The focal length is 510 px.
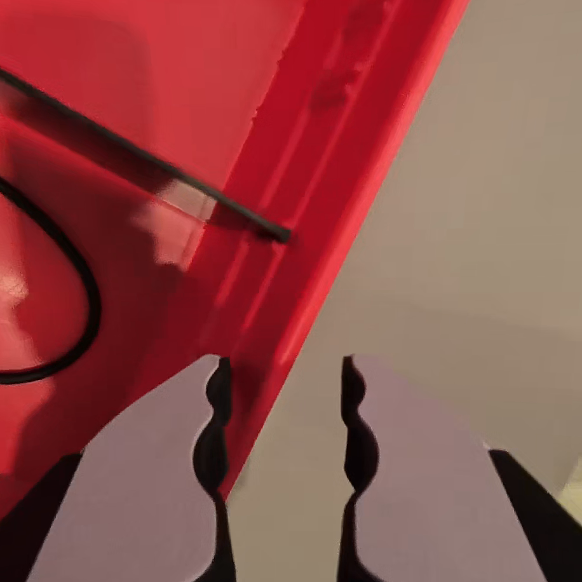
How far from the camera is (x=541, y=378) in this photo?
0.296m

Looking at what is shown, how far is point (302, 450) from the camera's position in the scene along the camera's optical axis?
0.810ft

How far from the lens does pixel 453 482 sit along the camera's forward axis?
0.082 metres

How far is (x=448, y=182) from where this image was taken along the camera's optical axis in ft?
0.850

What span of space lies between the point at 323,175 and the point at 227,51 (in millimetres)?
92

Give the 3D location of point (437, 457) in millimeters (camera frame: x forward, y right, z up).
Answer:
(89, 27, -31)

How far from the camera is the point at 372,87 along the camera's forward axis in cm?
14.8

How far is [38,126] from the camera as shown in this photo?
17.9 cm

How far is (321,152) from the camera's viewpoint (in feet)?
0.512

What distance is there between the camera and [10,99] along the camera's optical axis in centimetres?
15.1

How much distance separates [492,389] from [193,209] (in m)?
0.191

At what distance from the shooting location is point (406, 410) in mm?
103

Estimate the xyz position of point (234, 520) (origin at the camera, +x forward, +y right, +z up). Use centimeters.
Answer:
(23.9, -2.8, -11.6)

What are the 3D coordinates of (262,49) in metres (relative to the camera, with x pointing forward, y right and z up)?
(0.219, -0.011, 0.089)
